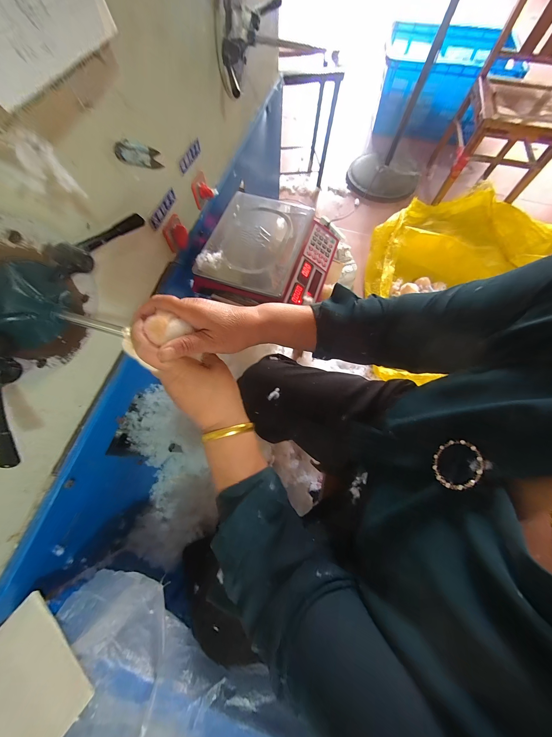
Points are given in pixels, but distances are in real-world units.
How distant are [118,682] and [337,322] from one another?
23.60 inches

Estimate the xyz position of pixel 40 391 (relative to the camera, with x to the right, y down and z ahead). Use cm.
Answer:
(-34.2, 3.4, 35.7)

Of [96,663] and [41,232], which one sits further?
[96,663]

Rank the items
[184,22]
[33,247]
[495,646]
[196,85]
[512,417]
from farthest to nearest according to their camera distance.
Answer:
[196,85] > [184,22] > [33,247] > [512,417] > [495,646]

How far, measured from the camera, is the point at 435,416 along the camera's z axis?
20.8 cm

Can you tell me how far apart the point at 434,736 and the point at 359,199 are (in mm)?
1758

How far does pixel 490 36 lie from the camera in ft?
4.891

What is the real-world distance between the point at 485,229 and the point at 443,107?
0.729 metres

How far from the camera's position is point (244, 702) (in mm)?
351

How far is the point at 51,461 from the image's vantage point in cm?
39.9

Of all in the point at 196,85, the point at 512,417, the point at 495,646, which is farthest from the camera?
the point at 196,85

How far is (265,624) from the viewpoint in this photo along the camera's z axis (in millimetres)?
213

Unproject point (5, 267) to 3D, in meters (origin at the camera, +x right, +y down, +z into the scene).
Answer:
(-0.300, -0.111, 0.271)

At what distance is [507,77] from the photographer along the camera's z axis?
1221 millimetres

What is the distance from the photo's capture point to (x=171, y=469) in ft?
2.462

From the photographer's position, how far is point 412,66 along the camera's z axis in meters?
1.318

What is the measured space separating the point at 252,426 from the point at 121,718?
0.460 meters

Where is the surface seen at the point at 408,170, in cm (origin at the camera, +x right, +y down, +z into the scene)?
(79.7, -118.8, 147.1)

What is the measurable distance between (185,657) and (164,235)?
0.755 m

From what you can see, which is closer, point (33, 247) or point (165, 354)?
point (165, 354)

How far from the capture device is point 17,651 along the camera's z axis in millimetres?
363

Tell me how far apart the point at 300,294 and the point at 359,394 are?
300mm

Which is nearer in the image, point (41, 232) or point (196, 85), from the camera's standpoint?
point (41, 232)
